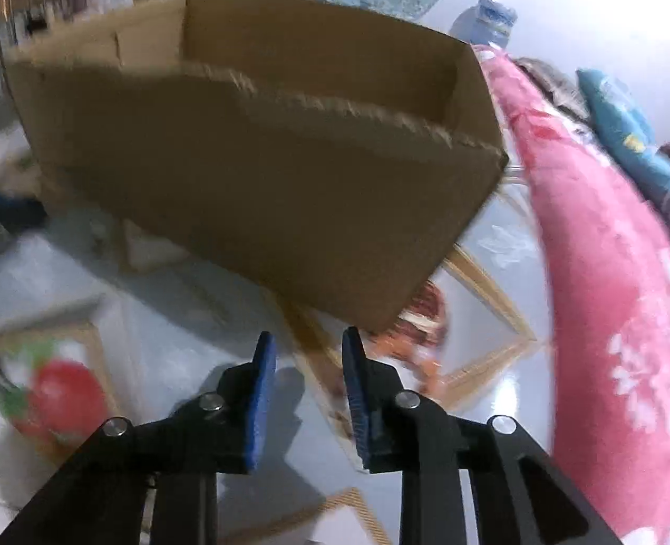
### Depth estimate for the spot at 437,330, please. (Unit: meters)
About 0.17 m

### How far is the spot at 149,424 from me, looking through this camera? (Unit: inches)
About 3 in

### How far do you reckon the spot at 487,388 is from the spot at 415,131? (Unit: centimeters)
About 14 cm

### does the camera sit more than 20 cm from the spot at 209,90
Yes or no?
No

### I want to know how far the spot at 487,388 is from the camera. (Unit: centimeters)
About 15 cm

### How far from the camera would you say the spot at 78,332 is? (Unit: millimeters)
About 125 mm

